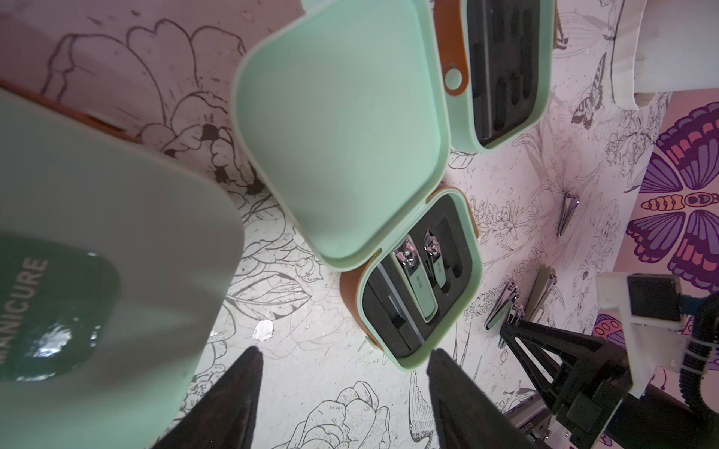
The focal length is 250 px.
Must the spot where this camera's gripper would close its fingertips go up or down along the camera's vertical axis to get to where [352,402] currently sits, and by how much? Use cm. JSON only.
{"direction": "down", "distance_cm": 7.8}

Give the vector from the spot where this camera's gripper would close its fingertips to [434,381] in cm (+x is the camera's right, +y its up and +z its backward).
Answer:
(3.1, -0.4, 0.5)

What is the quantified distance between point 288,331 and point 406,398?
0.479 ft

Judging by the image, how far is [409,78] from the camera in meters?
0.126

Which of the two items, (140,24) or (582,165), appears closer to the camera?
(140,24)

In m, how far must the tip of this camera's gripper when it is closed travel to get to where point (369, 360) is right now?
0.108

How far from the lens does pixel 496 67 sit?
0.571 ft

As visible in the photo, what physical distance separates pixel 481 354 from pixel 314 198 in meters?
0.280

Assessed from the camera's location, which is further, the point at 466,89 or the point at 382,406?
the point at 382,406

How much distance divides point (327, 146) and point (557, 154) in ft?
0.967

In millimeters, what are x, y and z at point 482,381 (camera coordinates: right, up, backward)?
(161, -179, -299)

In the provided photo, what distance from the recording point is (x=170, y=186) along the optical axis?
0.269 feet

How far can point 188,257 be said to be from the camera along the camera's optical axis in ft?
0.292

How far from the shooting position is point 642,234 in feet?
1.654

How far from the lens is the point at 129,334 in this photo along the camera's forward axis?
0.085 metres

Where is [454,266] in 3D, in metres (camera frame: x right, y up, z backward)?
(0.085, -0.034, -0.200)

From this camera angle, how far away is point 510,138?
0.191 m

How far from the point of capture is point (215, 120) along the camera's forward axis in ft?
0.354

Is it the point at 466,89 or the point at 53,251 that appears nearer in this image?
the point at 53,251

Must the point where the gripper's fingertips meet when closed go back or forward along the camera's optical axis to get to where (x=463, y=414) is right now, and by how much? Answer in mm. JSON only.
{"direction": "back", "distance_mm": 26}

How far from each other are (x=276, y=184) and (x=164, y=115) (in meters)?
0.050

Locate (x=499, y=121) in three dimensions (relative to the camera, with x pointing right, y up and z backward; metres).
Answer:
(0.114, 0.069, -0.187)

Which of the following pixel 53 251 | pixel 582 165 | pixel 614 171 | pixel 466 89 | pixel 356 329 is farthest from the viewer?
pixel 614 171

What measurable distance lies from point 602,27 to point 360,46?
1.114ft

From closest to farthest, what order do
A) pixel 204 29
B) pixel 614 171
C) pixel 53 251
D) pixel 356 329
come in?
pixel 53 251 → pixel 204 29 → pixel 356 329 → pixel 614 171

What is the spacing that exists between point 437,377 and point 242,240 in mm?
85

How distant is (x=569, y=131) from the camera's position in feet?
0.920
